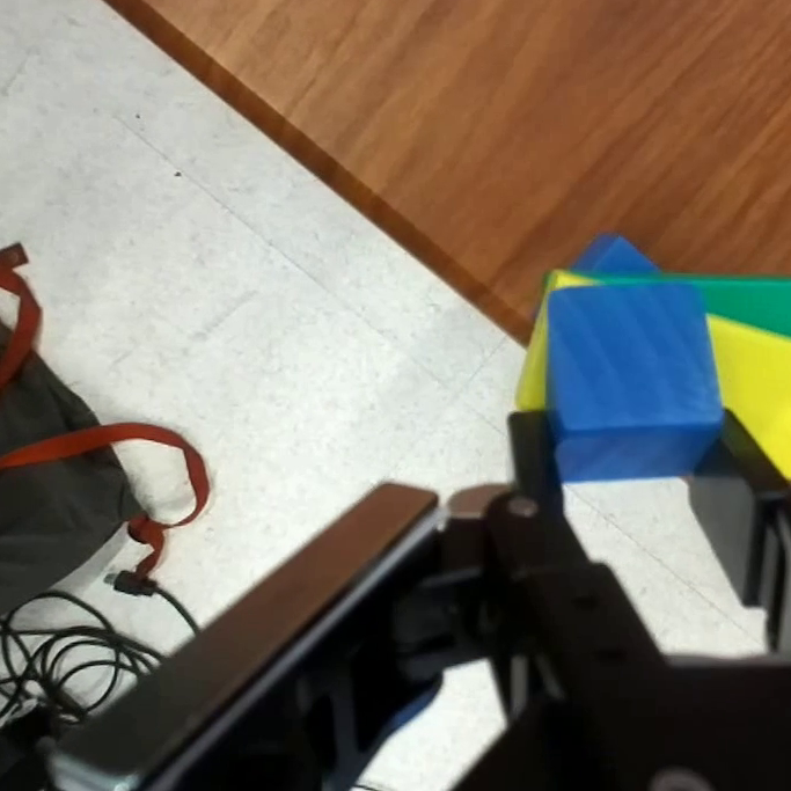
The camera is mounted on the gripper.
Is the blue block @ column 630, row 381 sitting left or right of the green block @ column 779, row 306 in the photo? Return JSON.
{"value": "left"}
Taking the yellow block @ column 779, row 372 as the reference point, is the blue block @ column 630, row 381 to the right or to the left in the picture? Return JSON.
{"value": "left"}
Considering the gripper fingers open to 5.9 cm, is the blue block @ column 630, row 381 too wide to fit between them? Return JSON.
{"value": false}
